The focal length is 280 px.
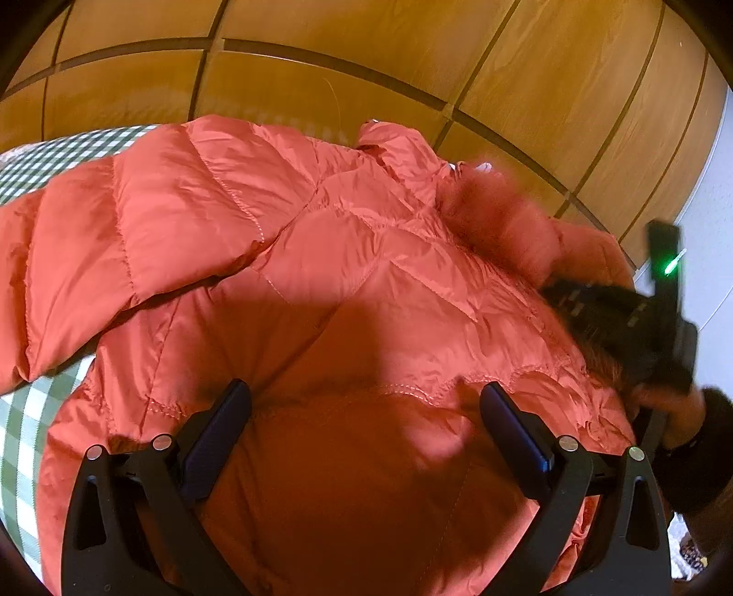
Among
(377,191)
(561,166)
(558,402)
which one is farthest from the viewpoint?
(561,166)

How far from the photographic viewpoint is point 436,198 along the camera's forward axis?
10.59 inches

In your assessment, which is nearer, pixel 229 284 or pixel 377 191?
pixel 229 284

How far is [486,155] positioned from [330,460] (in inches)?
20.63

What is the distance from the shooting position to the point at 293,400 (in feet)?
0.333

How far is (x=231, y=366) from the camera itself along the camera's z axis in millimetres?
102

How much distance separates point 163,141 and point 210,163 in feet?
0.128

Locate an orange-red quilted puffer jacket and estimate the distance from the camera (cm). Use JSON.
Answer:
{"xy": [320, 275], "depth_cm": 14.1}

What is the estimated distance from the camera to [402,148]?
0.890 feet

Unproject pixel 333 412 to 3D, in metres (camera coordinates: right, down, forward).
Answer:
(-0.012, 0.040, 0.101)

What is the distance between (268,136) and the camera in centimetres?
19.8

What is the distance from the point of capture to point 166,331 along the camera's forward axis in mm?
95

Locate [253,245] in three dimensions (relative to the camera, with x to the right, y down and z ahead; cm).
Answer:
(-5.5, -2.9, 12.8)

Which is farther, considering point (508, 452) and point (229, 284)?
point (229, 284)

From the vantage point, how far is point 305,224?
6.12 inches

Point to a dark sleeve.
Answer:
(698,466)

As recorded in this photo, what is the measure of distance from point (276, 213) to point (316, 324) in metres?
0.067

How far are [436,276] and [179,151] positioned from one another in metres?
0.181

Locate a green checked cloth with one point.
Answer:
[27,435]

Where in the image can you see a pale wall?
[714, 206]

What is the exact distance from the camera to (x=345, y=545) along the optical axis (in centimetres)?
6.4
